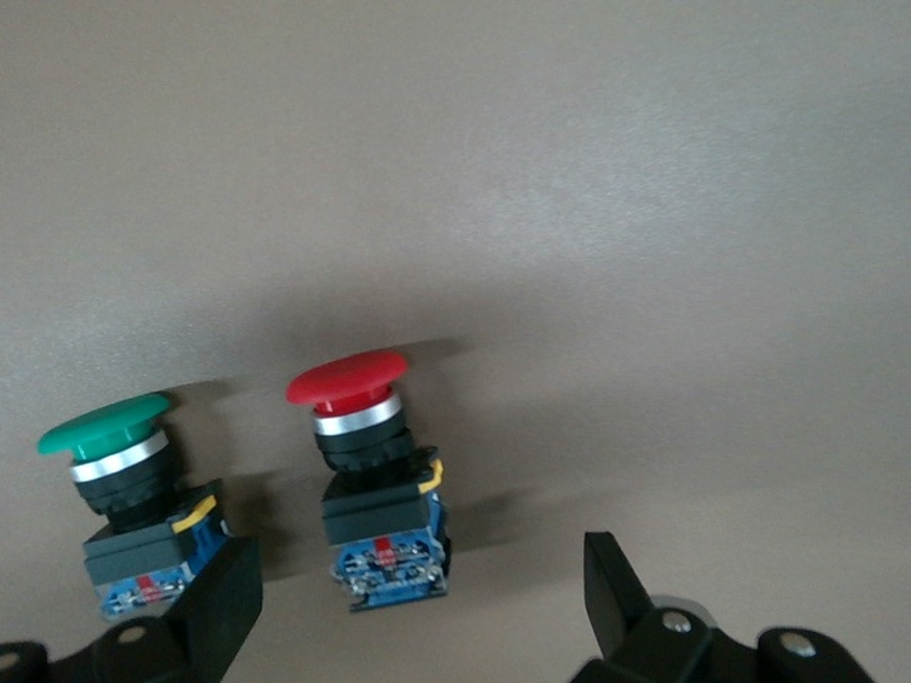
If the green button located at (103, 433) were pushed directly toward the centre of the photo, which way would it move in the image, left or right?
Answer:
Right.
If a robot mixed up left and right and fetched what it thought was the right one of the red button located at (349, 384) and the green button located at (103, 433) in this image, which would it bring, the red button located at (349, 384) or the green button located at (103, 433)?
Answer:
The green button.
